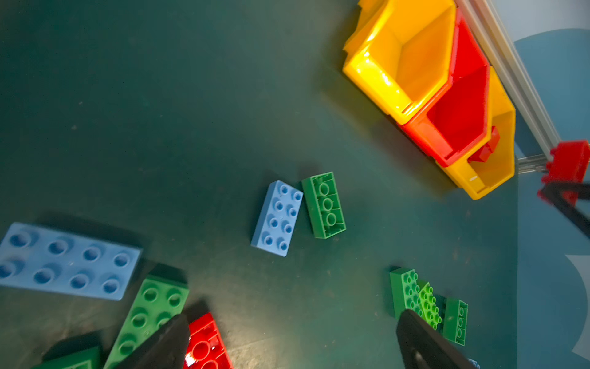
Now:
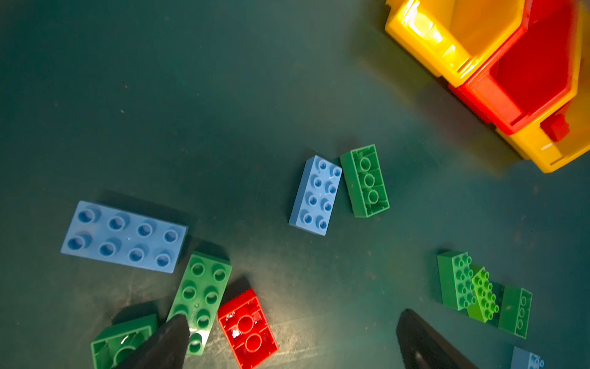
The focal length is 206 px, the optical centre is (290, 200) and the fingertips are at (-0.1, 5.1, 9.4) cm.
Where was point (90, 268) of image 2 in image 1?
[19, 298]
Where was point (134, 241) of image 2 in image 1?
[77, 267]
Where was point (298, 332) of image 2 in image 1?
[258, 355]
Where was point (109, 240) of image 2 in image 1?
[47, 266]
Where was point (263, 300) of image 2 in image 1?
[221, 324]
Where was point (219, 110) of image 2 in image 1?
[182, 131]
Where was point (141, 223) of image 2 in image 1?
[87, 246]
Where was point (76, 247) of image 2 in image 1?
[3, 275]
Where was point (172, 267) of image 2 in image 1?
[121, 294]
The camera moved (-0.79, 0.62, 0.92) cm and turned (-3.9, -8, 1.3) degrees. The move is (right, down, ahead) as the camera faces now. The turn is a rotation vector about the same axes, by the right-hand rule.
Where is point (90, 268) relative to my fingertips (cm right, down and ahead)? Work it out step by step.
Match in image 1: (19, 298)
Lens distortion: small
Without the rotation = (19, 298) rotated by (3.9, 8, -1.3) degrees = (93, 273)
Parallax in y = 273 - 268 = 5 px, too small to triangulate
Estimated depth ≈ 14.6 cm
Right of the camera ≈ -14.2 cm
Down from the camera ≈ 4.4 cm
From the fingertips = (right, down, depth) - fingertips = (-14.2, 4.4, 14.6) - (-0.1, 5.1, 9.4) = (-14.1, -0.7, 5.2) cm
If I closed now, would that point be between the fingertips? no
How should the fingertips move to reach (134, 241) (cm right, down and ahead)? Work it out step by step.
Match in image 1: (77, 267)
Lens distortion: small
Without the rotation = (77, 267) rotated by (3.9, 8, -1.3) degrees = (134, 249)
Parallax in y = 249 - 241 = 8 px, too small to triangulate
Estimated depth ≈ 14.0 cm
Right of the camera ≈ -10.6 cm
Down from the camera ≈ 2.6 cm
From the fingertips = (right, down, depth) - fingertips = (-10.6, 2.6, 14.0) - (-0.1, 5.1, 9.4) = (-10.5, -2.5, 4.6) cm
If I closed now, would that point be between the fingertips? no
